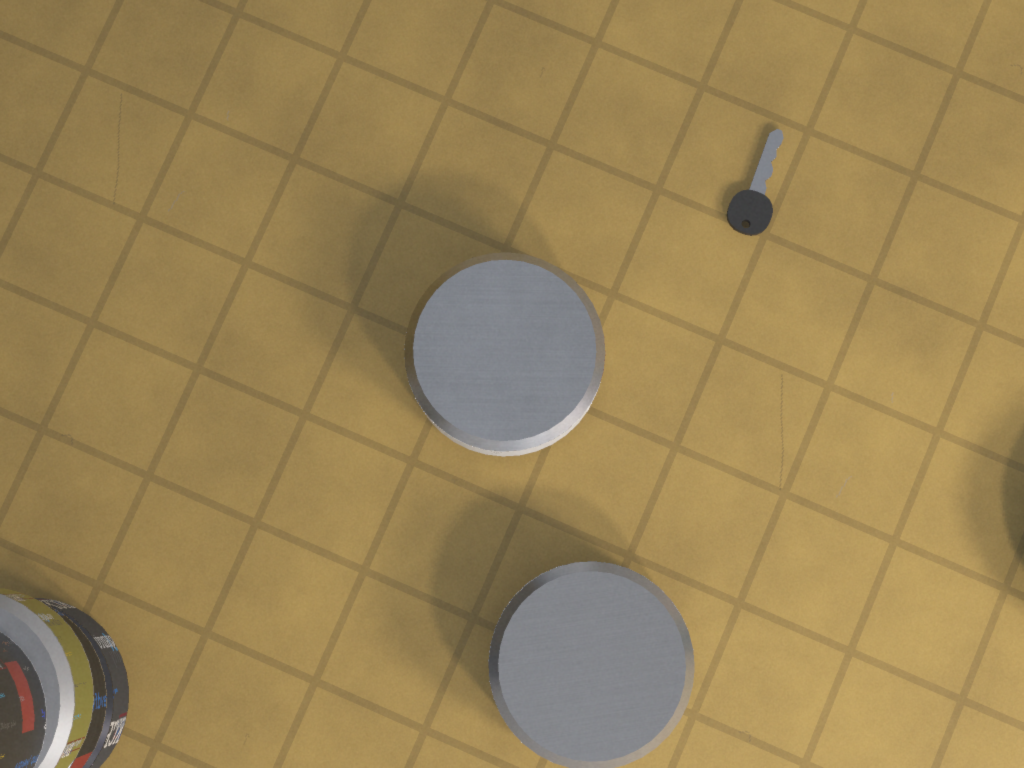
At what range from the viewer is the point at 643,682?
25.43 inches

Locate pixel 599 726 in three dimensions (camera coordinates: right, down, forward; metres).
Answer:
(0.036, 0.140, 0.644)

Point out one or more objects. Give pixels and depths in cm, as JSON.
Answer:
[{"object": "can", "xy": [504, 353], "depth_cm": 66.3}]

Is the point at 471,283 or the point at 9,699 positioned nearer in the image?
the point at 9,699

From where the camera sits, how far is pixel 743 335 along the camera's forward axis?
699 mm

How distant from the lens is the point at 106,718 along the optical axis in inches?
25.48

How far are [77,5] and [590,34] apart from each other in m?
0.234

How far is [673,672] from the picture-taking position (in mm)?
646

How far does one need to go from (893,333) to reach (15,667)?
0.392m

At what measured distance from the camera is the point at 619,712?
644mm

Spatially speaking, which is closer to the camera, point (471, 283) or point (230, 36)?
point (471, 283)

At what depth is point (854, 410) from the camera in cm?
69.4

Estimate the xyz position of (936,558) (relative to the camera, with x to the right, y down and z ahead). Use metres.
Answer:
(0.185, 0.076, 0.686)

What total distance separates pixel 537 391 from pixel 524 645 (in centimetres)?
10.5

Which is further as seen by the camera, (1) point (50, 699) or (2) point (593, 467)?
(2) point (593, 467)

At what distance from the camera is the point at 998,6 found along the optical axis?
2.351ft

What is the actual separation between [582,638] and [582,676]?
0.015 metres

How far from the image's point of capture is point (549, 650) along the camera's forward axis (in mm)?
648
